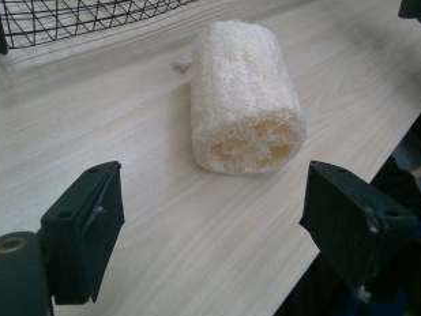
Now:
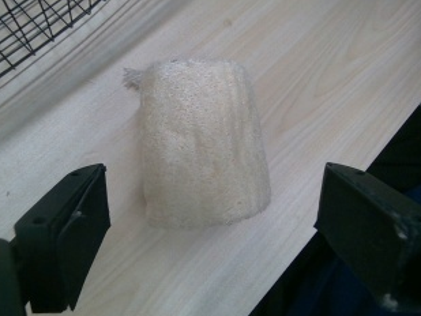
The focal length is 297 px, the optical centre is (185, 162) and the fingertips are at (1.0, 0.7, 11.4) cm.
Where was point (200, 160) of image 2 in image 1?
[250, 72]
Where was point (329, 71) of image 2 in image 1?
[327, 98]
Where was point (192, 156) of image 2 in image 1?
[243, 71]
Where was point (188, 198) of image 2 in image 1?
[243, 96]
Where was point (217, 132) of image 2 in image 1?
[263, 56]
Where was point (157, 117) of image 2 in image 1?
[212, 51]
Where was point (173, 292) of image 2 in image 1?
[206, 250]
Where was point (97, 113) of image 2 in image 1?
[147, 80]
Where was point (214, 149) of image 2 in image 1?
[262, 65]
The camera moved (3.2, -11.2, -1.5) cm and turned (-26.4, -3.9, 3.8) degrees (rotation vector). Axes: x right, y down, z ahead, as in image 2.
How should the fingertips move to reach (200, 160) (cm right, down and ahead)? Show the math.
Match in image 1: (250, 72)
Lens distortion: small
With the camera's turn undone = (250, 72) rotated by (26.4, 3.9, -3.8) degrees = (283, -129)
Disparity in y = -129 - 160 = -289 px
Pixels from centre = -129 - 162 = -291 px
Depth = (focal length * move down - pixels from centre * move ahead) / disparity = (297 * (-11.2) - (-291) * (-1.5)) / (-289) = (-3326.4 - 436.5) / (-289) = -3762.9 / (-289) = 13.0 cm
Right of the camera = (x - centre x) * depth / focal length = (200 - 185) * 13.0 / 297 = 0.7 cm
Down from the camera = (y - centre y) * depth / focal length = (160 - 162) * 13.0 / 297 = -0.1 cm
Offset = (right, down, depth) - fingertips = (0.7, -0.1, 13.0) - (1.0, 0.7, 11.4) = (-0.3, -0.8, 1.6) cm
Between the fingers? no
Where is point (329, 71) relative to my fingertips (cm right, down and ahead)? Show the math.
Match in image 1: (327, 98)
Lens distortion: small
With the camera's turn undone = (327, 98) rotated by (26.4, 3.9, -3.8) degrees = (384, -97)
Disparity in y = -97 - 71 = -168 px
Pixels from centre = -97 - 162 = -259 px
Depth = (focal length * move down - pixels from centre * move ahead) / disparity = (297 * (-11.2) - (-259) * (-1.5)) / (-168) = (-3326.4 - 388.5) / (-168) = -3714.9 / (-168) = 22.1 cm
Right of the camera = (x - centre x) * depth / focal length = (329 - 185) * 22.1 / 297 = 10.7 cm
Down from the camera = (y - centre y) * depth / focal length = (71 - 162) * 22.1 / 297 = -6.8 cm
Offset = (right, down, depth) - fingertips = (10.7, -6.8, 22.1) - (1.0, 0.7, 11.4) = (9.7, -7.5, 10.7) cm
Between the fingers? no
